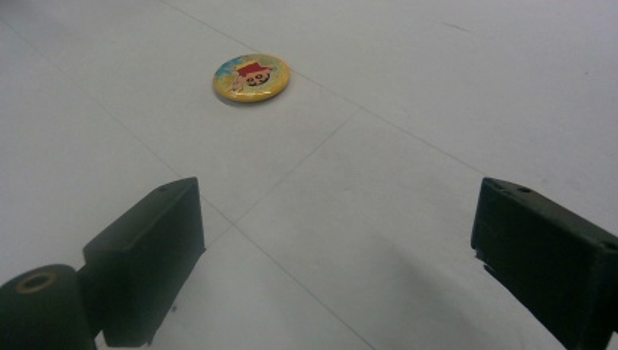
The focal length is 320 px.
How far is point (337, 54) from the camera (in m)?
0.203
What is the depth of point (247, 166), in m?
0.151
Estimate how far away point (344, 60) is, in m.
0.199
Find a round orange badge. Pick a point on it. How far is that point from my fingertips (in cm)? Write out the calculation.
Where the fingertips would meet: at (333, 193), depth ~ 11.2 cm
Round orange badge: at (251, 76), depth ~ 17.9 cm
Forward = object depth - fingertip depth = 17.9 - 11.2 = 6.7 cm
Right of the fingertips ~ -4.1 cm
Down from the fingertips ~ -6.2 cm
Straight-line distance = sqrt(forward**2 + right**2 + down**2) = sqrt(6.7**2 + (-4.1)**2 + (-6.2)**2) = 10.0 cm
